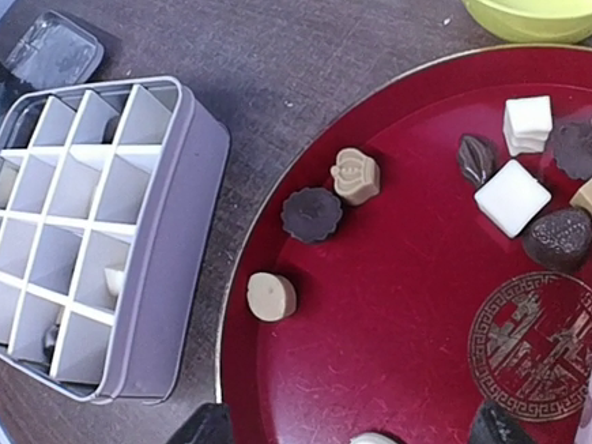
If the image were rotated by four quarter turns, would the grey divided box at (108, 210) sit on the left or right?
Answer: left
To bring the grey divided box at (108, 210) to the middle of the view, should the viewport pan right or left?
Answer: left
